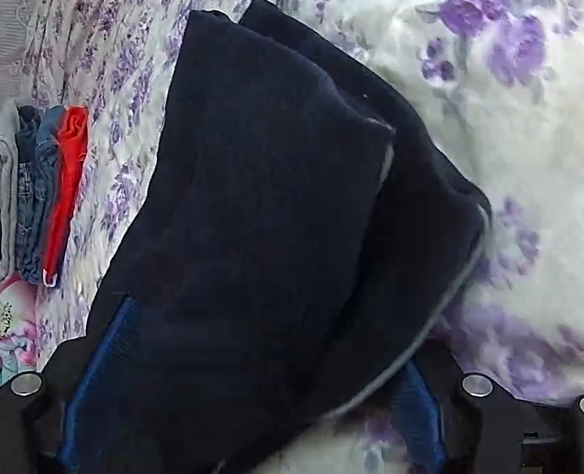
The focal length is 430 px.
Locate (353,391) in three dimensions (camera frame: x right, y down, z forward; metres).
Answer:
(0.015, 0.038, 0.100)

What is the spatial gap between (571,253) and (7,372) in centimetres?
87.9

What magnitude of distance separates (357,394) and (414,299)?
2.8 centimetres

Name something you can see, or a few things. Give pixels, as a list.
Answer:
- pants (271, 204)

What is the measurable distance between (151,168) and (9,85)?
0.670 meters

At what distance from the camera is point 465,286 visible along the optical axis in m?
0.087

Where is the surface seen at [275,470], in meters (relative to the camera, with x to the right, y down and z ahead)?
(-0.004, 0.082, 0.135)

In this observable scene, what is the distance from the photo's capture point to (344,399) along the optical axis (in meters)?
0.102

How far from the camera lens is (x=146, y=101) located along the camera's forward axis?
12.60 inches

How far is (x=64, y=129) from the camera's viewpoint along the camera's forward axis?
1.656 feet

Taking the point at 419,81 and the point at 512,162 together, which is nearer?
the point at 512,162

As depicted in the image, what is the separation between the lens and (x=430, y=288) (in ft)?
0.285

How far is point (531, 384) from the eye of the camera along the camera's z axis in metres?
0.074

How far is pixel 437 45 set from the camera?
9.7 centimetres

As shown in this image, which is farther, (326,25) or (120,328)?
(326,25)

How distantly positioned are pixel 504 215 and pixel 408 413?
0.150 feet

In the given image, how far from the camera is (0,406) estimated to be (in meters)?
0.063

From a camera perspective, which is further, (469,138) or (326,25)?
(326,25)
